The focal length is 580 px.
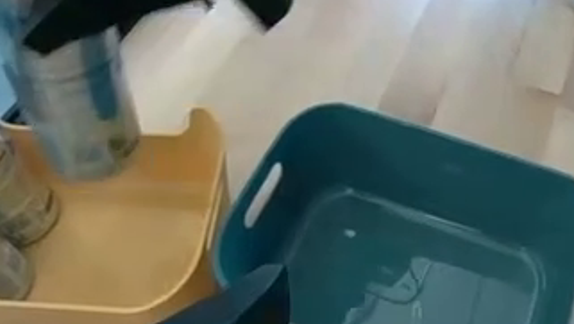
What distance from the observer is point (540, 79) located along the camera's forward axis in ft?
1.566

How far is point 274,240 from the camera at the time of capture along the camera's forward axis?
1.293 feet

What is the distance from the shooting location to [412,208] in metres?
0.412

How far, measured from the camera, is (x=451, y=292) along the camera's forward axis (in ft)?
1.223

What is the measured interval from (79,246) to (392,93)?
266 millimetres

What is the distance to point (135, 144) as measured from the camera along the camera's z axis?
0.364 m

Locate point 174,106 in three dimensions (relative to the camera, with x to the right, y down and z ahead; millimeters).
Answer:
(-90, -45, 502)

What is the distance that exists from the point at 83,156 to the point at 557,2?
443mm

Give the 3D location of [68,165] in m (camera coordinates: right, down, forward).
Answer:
(-0.119, 0.003, 0.348)

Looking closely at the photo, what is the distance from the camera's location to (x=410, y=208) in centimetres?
41.3

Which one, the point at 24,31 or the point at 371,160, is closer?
the point at 24,31

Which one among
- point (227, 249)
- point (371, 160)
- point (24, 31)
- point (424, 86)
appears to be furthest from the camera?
point (424, 86)

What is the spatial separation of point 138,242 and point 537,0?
1.376ft

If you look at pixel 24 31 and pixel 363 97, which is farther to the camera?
pixel 363 97

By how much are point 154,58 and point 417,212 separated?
27.4 cm

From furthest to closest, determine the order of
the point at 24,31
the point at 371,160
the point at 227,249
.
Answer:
the point at 371,160, the point at 227,249, the point at 24,31

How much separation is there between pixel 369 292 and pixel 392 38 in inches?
9.80

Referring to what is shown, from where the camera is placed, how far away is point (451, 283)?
37.7 centimetres

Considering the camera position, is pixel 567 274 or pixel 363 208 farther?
pixel 363 208

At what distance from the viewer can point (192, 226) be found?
42.7cm

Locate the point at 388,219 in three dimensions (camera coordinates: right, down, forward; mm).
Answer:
(74, 41, 413)

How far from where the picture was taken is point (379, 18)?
1.778 ft

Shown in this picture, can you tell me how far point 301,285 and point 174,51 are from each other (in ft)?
0.847
